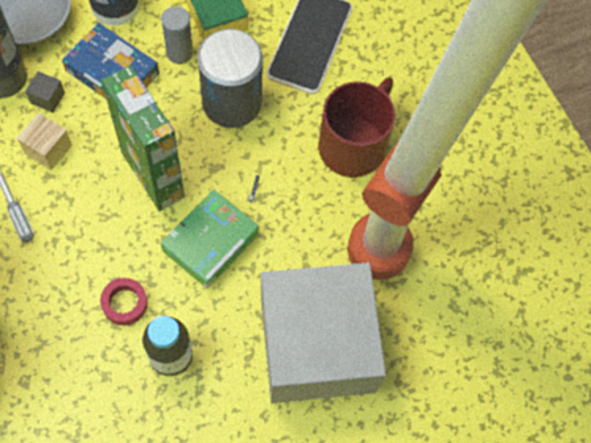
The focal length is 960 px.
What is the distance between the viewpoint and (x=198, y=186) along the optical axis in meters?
1.14

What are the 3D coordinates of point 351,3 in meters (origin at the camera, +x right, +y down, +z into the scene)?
(0.073, -0.284, 1.245)

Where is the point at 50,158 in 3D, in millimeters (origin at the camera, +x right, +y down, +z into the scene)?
(-284, -73, 1118)

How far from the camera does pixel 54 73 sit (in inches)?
46.71

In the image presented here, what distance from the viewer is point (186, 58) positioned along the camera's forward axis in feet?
3.90

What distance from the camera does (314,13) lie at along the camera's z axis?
1227 millimetres

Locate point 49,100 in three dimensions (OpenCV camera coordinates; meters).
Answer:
(-0.291, -0.143, 1.140)

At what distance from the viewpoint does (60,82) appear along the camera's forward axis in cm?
114.8

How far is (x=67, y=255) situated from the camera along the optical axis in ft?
3.60

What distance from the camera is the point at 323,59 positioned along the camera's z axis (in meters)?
1.20

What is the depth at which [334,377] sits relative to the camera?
97.0cm

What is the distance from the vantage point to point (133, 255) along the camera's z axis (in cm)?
110.1

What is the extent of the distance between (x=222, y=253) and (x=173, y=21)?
0.931ft
